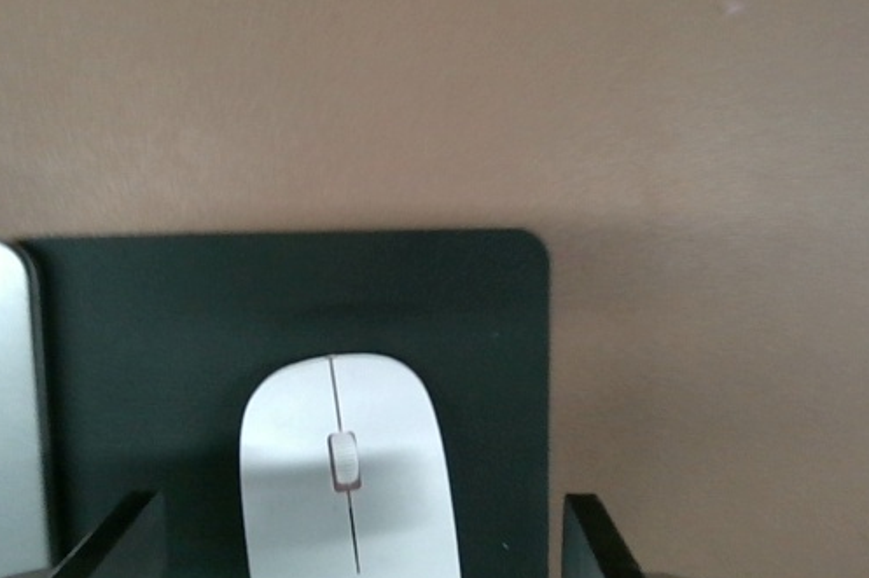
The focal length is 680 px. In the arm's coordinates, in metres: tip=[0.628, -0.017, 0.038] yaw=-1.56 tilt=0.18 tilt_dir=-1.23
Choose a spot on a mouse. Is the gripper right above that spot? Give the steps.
Mouse: pixel (352, 540)
Going straight down, the gripper lands at: (351, 483)
Gap right in the image ≈ 0.000 m
Gap up in the image ≈ -0.017 m
Image right, in the arm's axes = (cos(yaw), sin(yaw)) = (cos(-1.56), sin(-1.56)) = (0.011, -1.000)
Image up, in the arm's axes = (-sin(yaw), cos(yaw)) = (1.000, 0.011)
Move = gap right × image right + gap up × image up = 0.000 × (0.011, -1.000) + (-0.017) × (1.000, 0.011) = (-0.017, 0.000) m
Target = tip + move = (0.628, -0.017) + (-0.017, 0.000) = (0.611, -0.017) m
Distance to move = √((-0.017)² + 0.000²) = 0.017 m
Lined up (within 0.02 m)? 0.017 < 0.02, so yes
